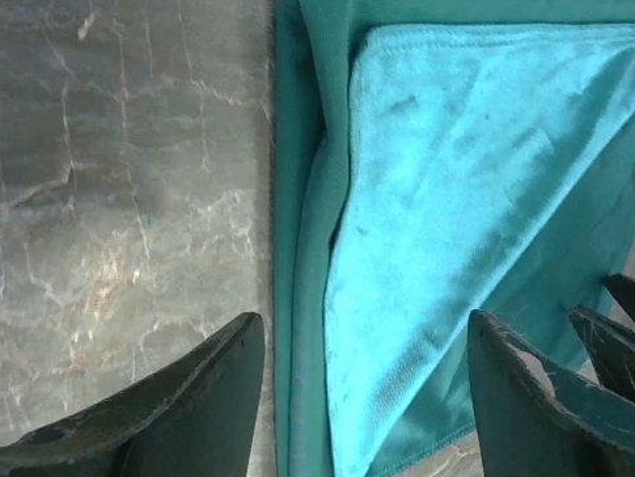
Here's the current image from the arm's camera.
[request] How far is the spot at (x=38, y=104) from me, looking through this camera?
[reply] The depth of the spot at (x=38, y=104) is 147 millimeters.
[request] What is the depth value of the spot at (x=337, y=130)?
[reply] The image puts the spot at (x=337, y=130) at a depth of 179 millimeters.
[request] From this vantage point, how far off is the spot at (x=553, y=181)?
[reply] The scene depth at the spot at (x=553, y=181) is 262 millimeters.
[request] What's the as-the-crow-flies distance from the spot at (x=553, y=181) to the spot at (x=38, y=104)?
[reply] Measured in 3D, the distance from the spot at (x=553, y=181) to the spot at (x=38, y=104) is 215 millimeters.
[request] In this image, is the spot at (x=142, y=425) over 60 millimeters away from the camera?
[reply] yes
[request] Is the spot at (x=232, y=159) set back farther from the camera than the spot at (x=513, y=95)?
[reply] no
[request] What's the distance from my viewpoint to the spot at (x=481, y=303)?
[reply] Looking through the camera, the spot at (x=481, y=303) is about 272 millimeters away.
